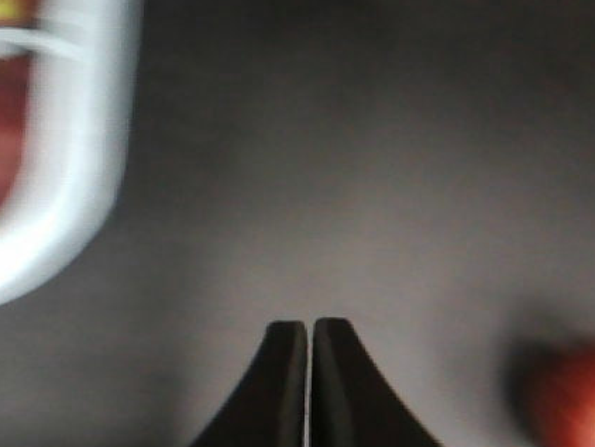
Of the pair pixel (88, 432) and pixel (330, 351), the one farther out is pixel (88, 432).
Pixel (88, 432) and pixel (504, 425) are 21.3 centimetres apart.
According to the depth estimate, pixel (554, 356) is 37.3 centimetres from the camera.
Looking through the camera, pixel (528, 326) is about 37.4 centimetres away.
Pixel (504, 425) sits 36.8 centimetres from the camera.
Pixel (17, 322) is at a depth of 35.7 centimetres.
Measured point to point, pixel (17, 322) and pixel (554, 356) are 28.0 centimetres apart.
